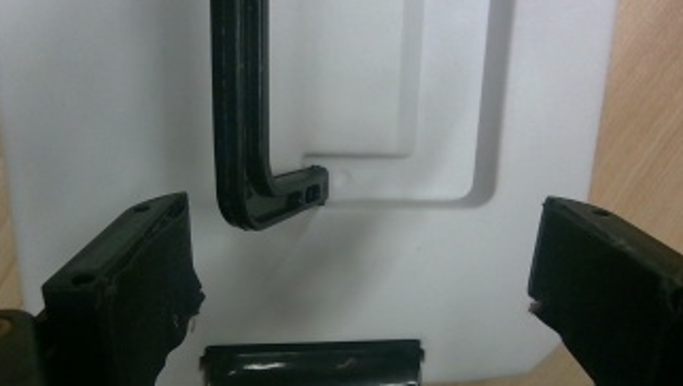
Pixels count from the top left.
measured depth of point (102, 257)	7.1 cm
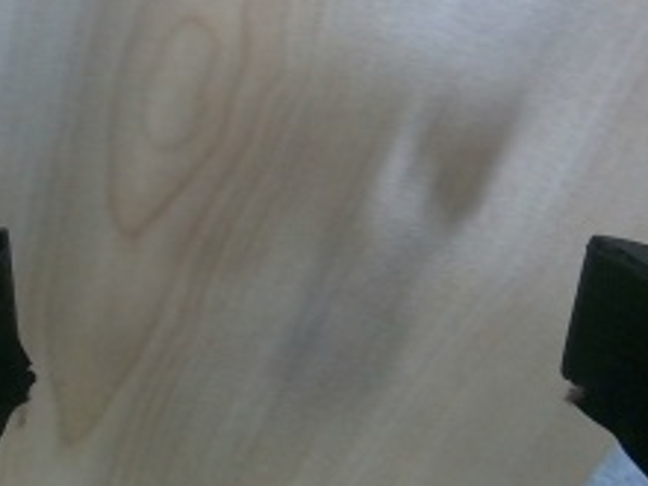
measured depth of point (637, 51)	12.3 cm
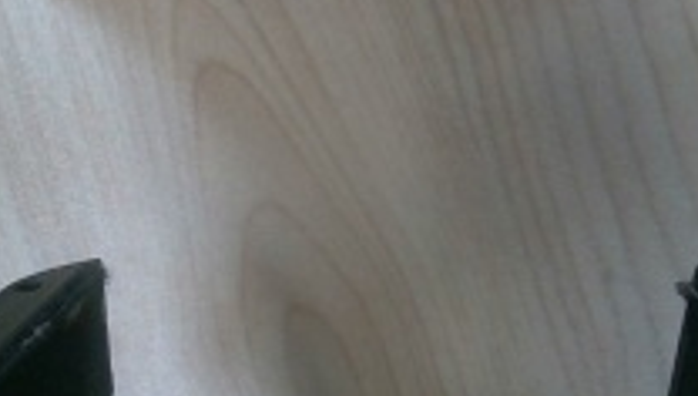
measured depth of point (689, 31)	15.3 cm
